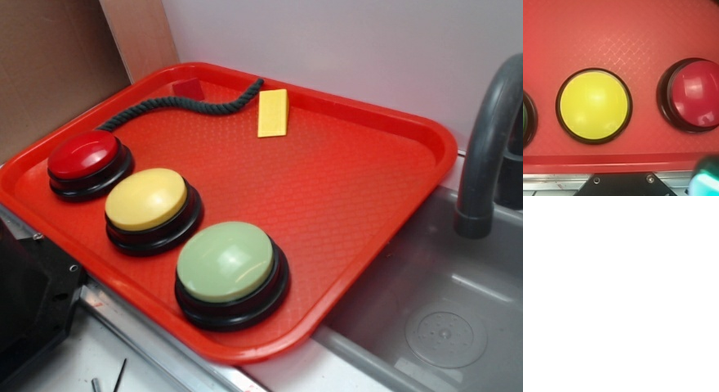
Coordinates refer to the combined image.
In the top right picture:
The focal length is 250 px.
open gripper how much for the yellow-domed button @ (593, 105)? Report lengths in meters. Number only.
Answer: 0.081
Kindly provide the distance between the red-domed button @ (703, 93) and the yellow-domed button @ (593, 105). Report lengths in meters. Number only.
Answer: 0.118
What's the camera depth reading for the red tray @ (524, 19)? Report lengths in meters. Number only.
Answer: 0.301
